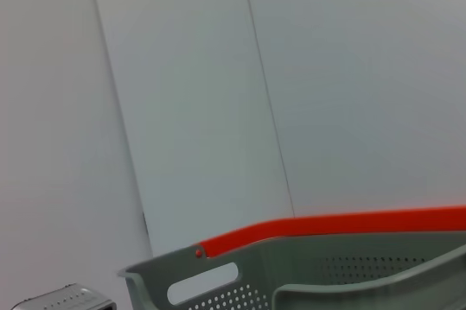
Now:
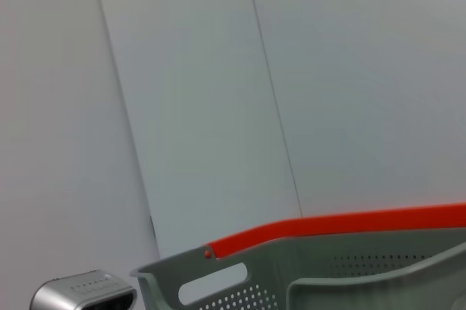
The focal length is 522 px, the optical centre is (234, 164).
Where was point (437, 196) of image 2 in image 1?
[430, 198]
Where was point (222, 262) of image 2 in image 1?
[213, 261]
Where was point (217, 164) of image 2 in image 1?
[210, 161]
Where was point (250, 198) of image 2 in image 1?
[243, 196]
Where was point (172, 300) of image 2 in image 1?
[159, 300]
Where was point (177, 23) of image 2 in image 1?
[172, 18]
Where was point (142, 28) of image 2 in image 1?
[136, 23]
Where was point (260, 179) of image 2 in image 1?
[253, 177]
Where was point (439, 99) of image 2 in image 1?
[434, 101]
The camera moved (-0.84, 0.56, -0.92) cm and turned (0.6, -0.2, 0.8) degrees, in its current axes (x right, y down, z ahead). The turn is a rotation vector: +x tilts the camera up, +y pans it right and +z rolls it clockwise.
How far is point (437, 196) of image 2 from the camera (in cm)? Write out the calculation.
In image 1: (430, 198)
Lens distortion: small
Corrected for the turn = (430, 198) rotated by (-0.6, 0.2, -0.8) degrees = (433, 201)
Parallax in y = 201 - 196 = 5 px, too small to triangulate
Estimated depth ≈ 58.2 cm
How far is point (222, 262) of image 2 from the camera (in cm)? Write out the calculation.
In image 1: (213, 261)
Lens distortion: small
Corrected for the turn = (213, 261) rotated by (-0.6, 0.2, -0.8) degrees = (216, 267)
Parallax in x = 216 - 222 = -6 px, too small to triangulate
Estimated depth ≈ 68.4 cm
